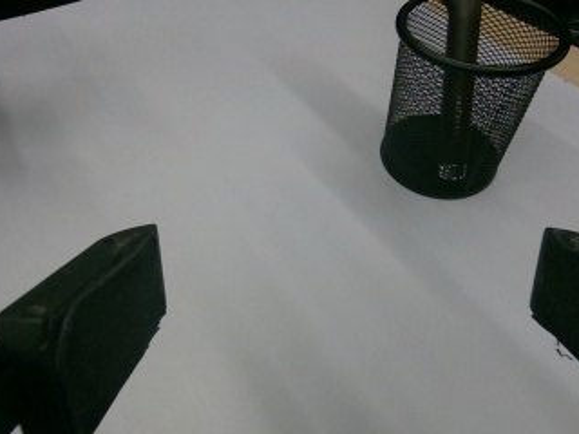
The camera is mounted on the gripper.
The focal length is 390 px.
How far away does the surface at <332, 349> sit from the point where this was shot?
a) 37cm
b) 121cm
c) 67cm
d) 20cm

d

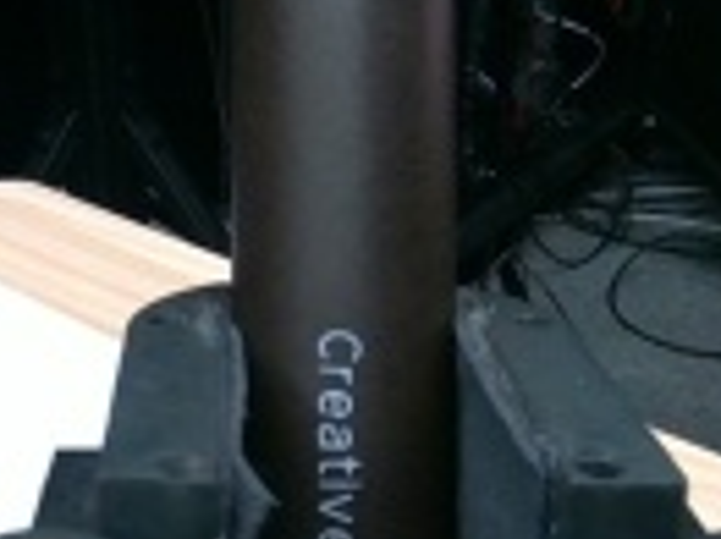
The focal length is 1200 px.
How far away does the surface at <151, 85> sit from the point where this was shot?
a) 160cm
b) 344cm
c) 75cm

a

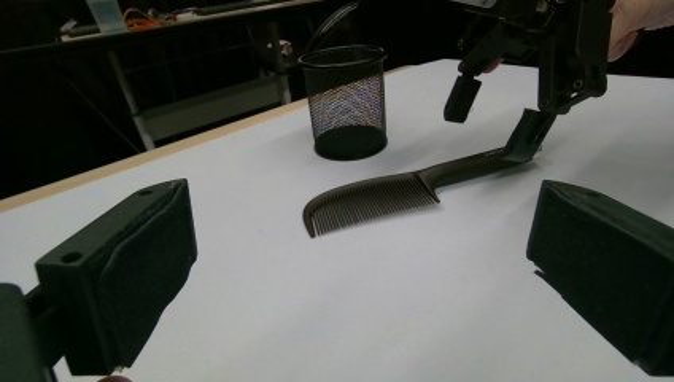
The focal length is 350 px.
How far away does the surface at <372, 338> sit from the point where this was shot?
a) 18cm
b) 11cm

a

